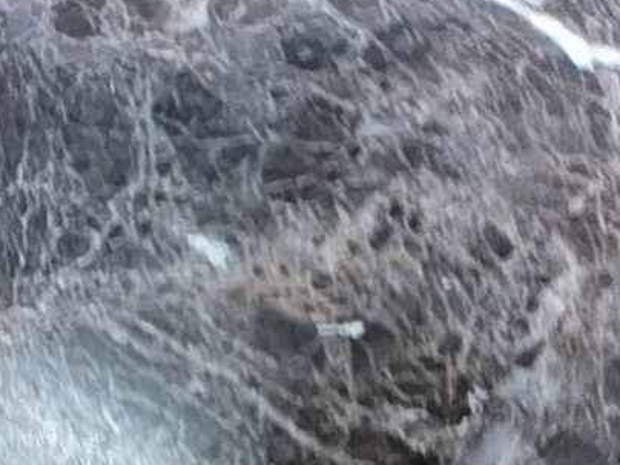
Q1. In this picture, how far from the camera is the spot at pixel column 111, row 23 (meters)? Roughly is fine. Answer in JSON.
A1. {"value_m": 0.11}

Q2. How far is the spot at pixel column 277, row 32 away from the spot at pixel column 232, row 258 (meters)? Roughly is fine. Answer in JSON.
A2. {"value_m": 0.05}

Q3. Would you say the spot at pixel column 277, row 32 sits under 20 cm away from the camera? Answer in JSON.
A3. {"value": true}

